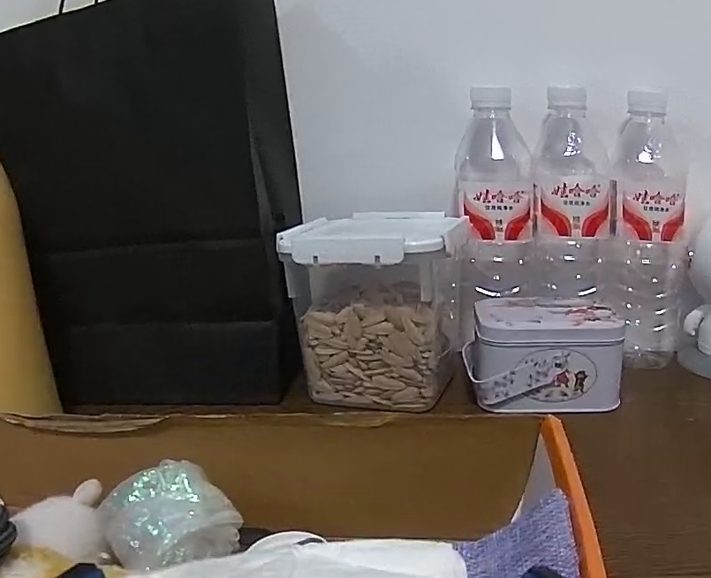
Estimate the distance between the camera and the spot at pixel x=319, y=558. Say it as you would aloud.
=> One hundred seventy-two millimetres.
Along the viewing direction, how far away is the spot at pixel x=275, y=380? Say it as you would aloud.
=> Four hundred eighty-six millimetres.
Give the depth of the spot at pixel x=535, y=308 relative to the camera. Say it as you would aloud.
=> Four hundred seventy-three millimetres.
